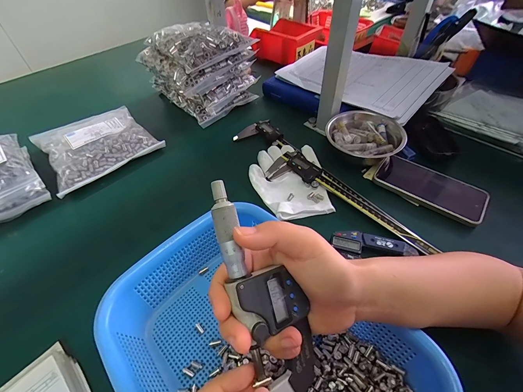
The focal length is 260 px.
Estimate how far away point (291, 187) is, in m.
0.422
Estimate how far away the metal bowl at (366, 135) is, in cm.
45.3
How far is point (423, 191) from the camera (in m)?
0.394
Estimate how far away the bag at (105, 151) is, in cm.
49.8
